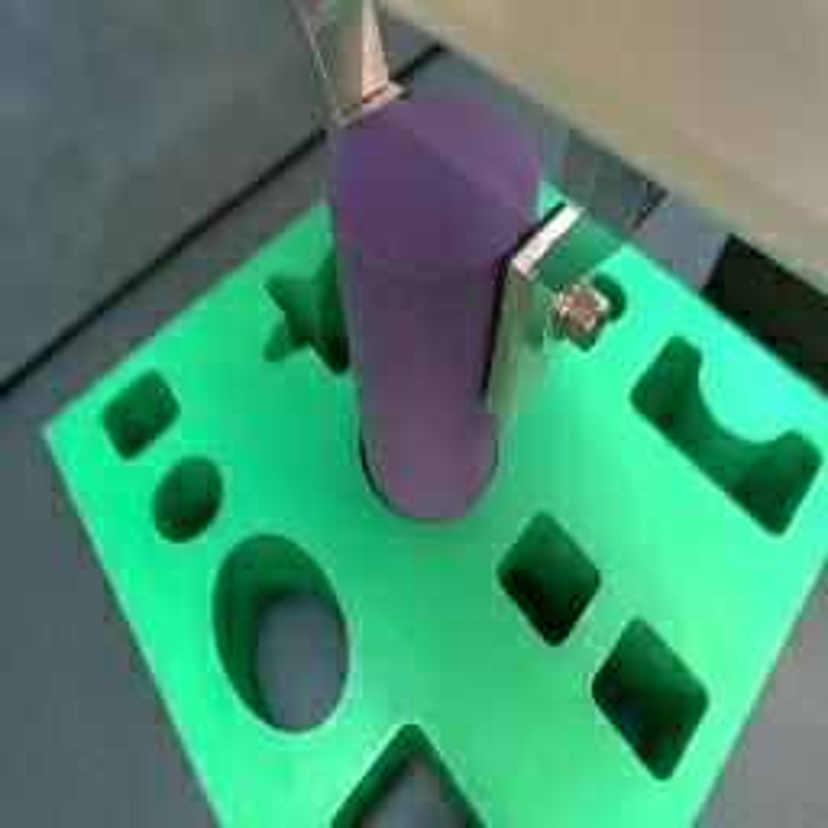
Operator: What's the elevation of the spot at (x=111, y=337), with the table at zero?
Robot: Around 0.000 meters.
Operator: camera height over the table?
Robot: Around 0.214 meters.
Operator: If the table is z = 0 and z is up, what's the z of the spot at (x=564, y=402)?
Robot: Around 0.048 meters.
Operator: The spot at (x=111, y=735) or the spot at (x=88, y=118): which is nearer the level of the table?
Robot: The spot at (x=111, y=735).
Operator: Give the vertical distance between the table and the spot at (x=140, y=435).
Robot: Around 0.027 meters.
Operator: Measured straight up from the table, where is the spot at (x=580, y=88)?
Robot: Around 0.174 meters.
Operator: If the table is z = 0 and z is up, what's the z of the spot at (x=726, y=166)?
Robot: Around 0.175 meters.
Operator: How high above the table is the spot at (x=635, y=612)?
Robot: Around 0.049 meters.
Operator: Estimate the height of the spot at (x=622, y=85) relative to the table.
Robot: Around 0.177 meters.
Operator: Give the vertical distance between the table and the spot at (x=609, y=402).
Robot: Around 0.048 meters.
